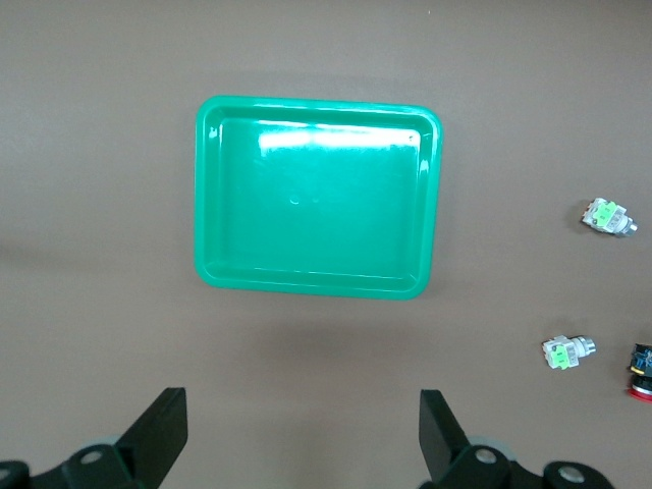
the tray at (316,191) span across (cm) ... 32.9
